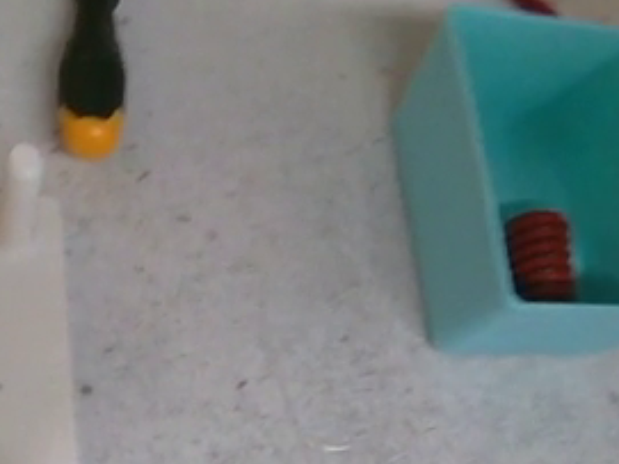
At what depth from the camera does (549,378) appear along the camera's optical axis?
42.5 centimetres

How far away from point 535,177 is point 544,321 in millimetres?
129

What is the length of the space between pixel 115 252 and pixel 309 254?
0.089 m

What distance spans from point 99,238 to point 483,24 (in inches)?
7.67

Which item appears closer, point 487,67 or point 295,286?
point 295,286

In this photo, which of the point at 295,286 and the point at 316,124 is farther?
the point at 316,124

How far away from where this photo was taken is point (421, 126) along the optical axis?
42.1cm

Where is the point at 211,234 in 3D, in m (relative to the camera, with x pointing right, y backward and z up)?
(-0.044, -0.396, -0.002)

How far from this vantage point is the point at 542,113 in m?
0.481

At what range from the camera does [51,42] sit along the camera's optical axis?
16.18 inches

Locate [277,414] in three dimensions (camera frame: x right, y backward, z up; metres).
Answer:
(-0.014, -0.367, -0.076)

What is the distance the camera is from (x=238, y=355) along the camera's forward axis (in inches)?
14.70

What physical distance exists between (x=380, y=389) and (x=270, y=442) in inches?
2.28

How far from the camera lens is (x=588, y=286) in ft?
1.495

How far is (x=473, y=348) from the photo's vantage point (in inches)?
15.87

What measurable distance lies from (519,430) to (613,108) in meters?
0.161

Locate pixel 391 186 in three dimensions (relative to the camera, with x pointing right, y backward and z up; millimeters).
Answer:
(39, -443, 21)

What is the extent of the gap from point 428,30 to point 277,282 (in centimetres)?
18.1

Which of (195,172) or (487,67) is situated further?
(487,67)

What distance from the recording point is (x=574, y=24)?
1.398 feet

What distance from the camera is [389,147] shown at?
45.4 centimetres
